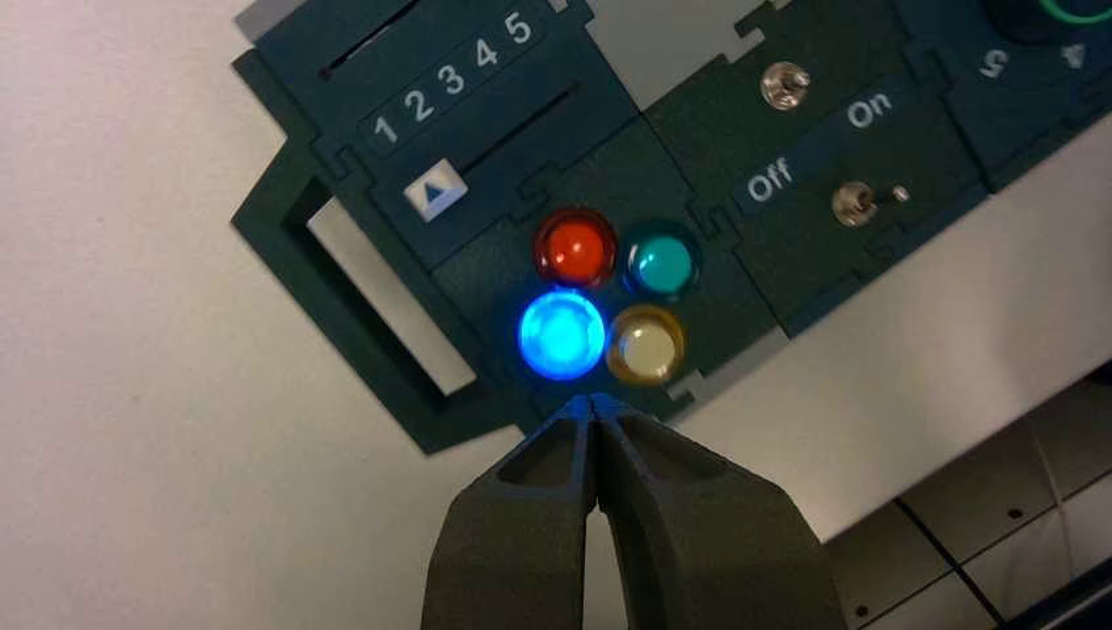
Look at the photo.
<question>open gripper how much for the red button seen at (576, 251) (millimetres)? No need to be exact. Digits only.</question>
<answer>31</answer>
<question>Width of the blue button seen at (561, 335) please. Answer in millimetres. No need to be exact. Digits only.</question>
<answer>34</answer>
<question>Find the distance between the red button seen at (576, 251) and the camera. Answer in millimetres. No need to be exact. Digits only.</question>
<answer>207</answer>
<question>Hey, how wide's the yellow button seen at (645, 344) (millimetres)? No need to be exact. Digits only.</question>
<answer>29</answer>
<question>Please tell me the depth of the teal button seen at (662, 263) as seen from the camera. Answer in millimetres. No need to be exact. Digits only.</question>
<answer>211</answer>
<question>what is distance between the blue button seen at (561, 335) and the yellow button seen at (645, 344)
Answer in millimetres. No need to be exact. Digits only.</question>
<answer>32</answer>
